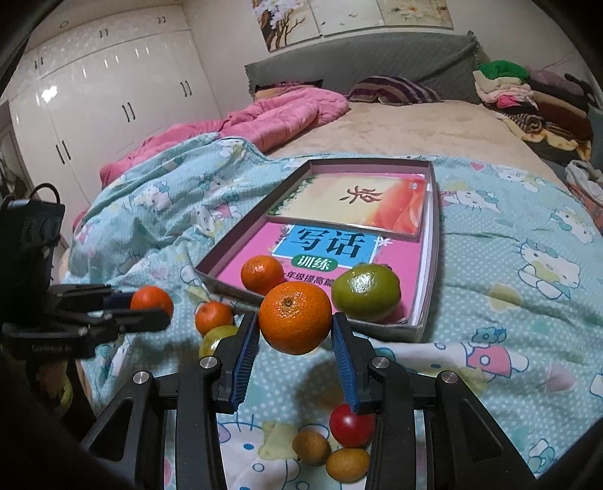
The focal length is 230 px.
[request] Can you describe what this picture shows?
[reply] A gripper holds an orange fruit above a bed with a patterned blue cover, where a shallow box holding books and fruit sits among other loose fruit.
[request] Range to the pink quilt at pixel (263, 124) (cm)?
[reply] Around 65.2 cm
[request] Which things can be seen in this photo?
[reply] Orange fruits, a green fruit, a red round fruit, small brown items, books, a shallow box, grippers, bedding, folded clothes and a white wardrobe.
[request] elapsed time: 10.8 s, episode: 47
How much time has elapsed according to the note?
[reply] 10.8 s
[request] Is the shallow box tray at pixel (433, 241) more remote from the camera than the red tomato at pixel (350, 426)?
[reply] Yes
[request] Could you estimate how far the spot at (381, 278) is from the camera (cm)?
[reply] Around 15.7 cm
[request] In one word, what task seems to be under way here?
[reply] Sorting
